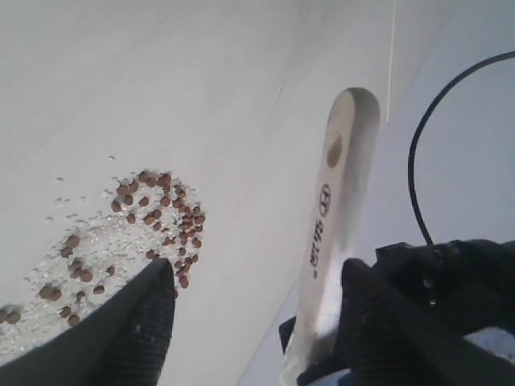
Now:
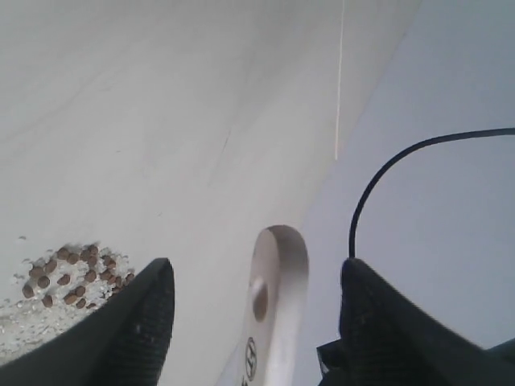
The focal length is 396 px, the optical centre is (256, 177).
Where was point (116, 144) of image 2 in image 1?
[186, 80]
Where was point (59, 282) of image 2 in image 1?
[140, 203]
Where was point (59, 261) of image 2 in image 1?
[140, 183]
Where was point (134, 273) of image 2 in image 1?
[200, 207]
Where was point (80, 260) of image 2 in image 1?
[156, 185]
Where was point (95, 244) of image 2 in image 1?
[168, 173]
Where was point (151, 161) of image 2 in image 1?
[215, 100]
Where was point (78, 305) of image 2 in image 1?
[154, 228]
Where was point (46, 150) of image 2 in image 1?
[129, 79]
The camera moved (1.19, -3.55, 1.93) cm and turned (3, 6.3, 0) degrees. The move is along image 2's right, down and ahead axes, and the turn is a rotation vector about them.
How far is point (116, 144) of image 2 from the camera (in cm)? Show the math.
In image 1: (186, 80)
Lens distortion: small
Corrected for the turn = (186, 80) rotated by (-3, -6.3, 0) degrees = (141, 100)
Shift in y = 100 − 144 = -44 px
Pixels from centre = 100 − 177 = -77 px
Depth = (focal length × move down − pixels from centre × move ahead) / shift = (396 × (-3.55) − (-77) × 1.93) / (-44) = (-1405.8 − (-148.61)) / (-44) = -1257.19 / (-44) = 28.6 cm
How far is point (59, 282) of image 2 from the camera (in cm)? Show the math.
In image 1: (140, 203)
Lens distortion: small
Corrected for the turn = (140, 203) rotated by (-3, -6.3, 0) degrees = (90, 225)
Shift in y = 225 − 282 = -57 px
Pixels from centre = 225 − 177 = 48 px
Depth = (focal length × move down − pixels from centre × move ahead) / shift = (396 × (-3.55) − 48 × 1.93) / (-57) = (-1405.8 − 92.64) / (-57) = -1498.44 / (-57) = 26.3 cm
